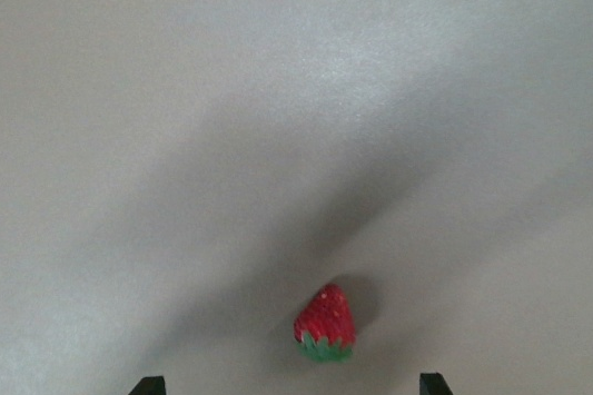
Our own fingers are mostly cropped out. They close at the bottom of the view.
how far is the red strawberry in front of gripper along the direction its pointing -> 0.037 m
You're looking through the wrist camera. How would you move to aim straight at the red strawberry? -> 0.013 m right, then 0.004 m up
